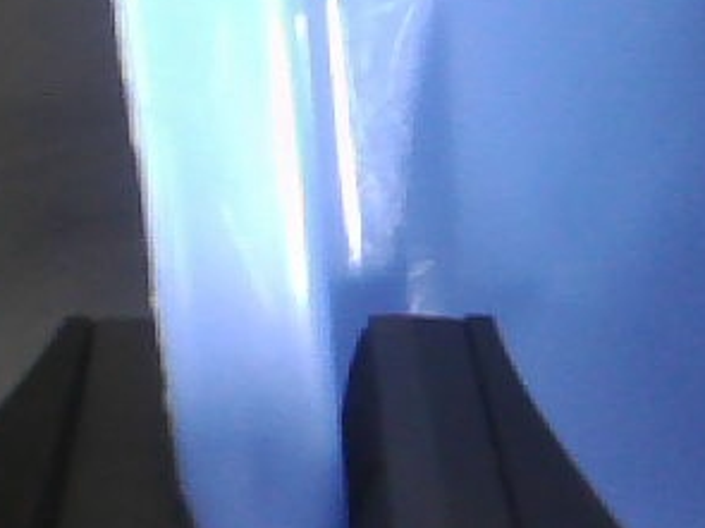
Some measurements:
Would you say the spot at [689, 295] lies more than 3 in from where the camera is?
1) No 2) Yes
2
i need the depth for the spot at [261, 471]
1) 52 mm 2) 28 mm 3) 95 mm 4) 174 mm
3
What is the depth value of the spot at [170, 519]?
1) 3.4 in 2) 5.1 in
1
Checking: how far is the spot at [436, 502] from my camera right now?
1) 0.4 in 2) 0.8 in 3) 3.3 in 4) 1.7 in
3
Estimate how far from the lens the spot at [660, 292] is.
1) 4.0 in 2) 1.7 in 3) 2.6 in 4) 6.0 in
4
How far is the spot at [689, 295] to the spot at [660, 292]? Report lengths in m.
0.004 m
